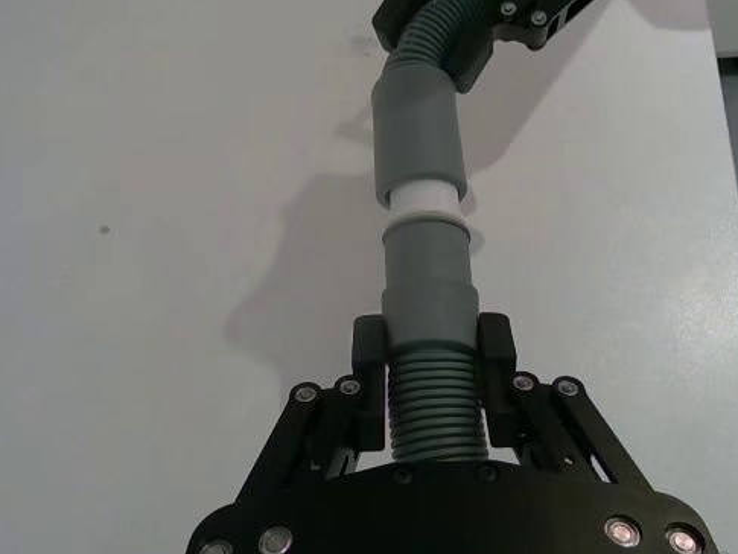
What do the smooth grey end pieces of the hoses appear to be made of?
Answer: They appear to be made of plastic or a rubber-like material.
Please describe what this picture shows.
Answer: Two black grippers hold ribbed grey hoses whose smooth grey end pieces meet at a white section, above a pale surface.
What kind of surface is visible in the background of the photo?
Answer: The background is a plain, flat, pale surface with a few small marks on it.
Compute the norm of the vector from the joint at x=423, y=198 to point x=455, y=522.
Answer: 10.3 centimetres
